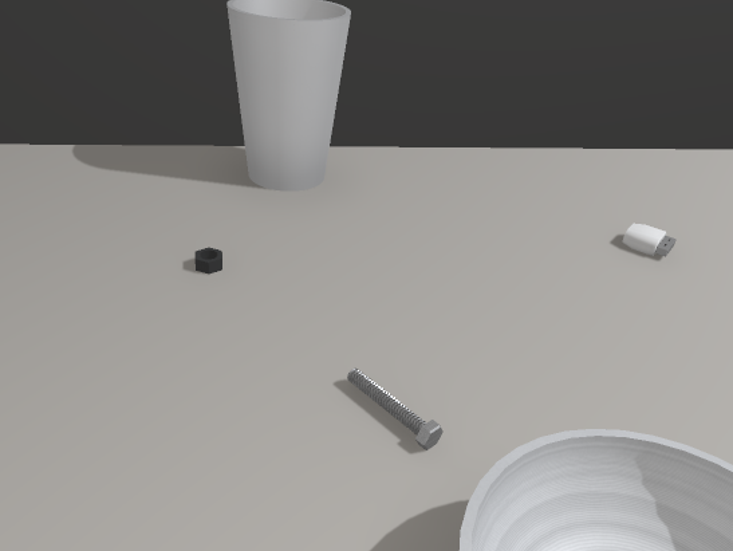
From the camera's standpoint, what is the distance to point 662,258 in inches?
14.74

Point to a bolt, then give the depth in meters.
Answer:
(398, 410), 0.242 meters

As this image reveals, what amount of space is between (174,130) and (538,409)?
0.45 metres

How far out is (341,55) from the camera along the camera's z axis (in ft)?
1.24

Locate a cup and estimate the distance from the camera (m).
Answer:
(287, 85), 0.367 m

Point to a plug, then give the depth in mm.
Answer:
(647, 240), 371 mm

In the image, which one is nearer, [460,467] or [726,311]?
[460,467]

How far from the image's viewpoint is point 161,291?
0.31 m

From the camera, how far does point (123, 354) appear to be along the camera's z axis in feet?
0.87

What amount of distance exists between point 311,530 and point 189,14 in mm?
463

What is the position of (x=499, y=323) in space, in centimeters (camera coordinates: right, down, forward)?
(6.1, 2.2, 30.6)

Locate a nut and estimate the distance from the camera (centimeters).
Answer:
(208, 260), 31.9 centimeters

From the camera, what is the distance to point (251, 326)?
289 millimetres

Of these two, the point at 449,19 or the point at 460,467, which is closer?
the point at 460,467

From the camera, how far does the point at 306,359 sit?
10.73 inches

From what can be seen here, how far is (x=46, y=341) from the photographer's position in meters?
0.27

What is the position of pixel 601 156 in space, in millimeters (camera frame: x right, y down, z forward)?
(180, -91, 507)

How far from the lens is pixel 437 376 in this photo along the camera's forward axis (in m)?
0.27

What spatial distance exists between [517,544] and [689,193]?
1.147ft

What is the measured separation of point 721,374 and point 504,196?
7.18 inches

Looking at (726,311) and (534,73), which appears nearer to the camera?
(726,311)
